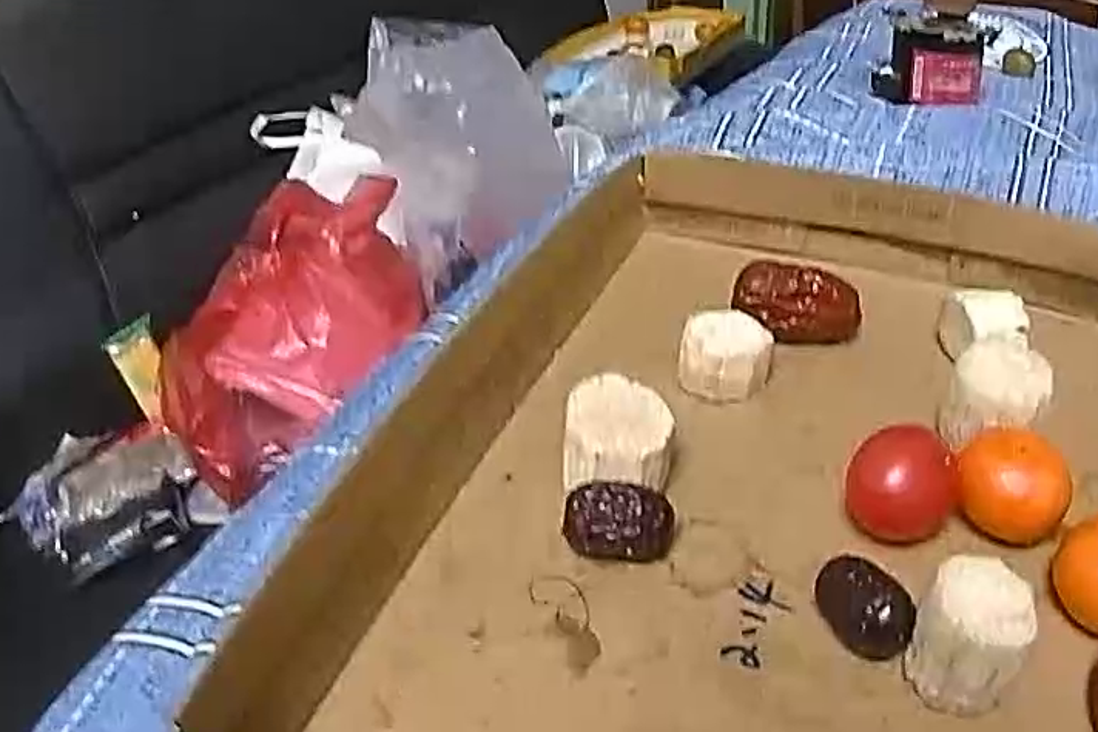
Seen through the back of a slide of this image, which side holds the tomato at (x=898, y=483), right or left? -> left
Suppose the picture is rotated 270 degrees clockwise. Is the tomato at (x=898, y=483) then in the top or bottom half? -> top
